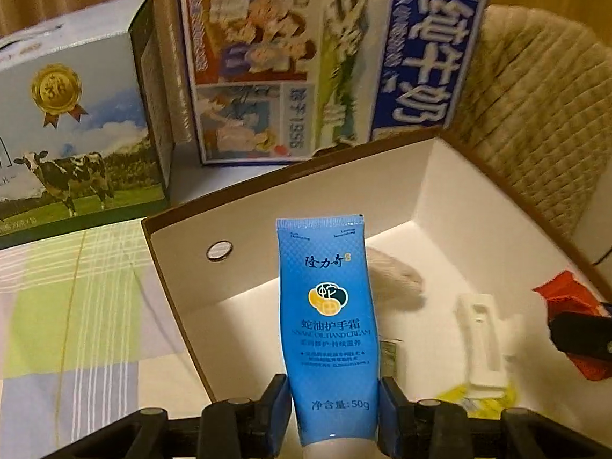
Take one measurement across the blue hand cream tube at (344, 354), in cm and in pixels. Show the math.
Real span ~ 3.7 cm
Endpoints: (284, 358), (378, 352)
Span in pixels = sqrt((378 - 284)**2 + (358 - 352)**2) = 94 px
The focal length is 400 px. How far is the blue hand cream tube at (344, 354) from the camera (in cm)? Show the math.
Distance from the camera = focal length * real span / span in pixels = 400 * 3.7 / 94 = 15.7 cm
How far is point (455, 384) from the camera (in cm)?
30.0
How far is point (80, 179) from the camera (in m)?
0.306
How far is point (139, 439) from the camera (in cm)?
7.8
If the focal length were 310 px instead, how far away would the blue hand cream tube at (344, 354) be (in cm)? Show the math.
Distance from the camera = focal length * real span / span in pixels = 310 * 3.7 / 94 = 12.2 cm
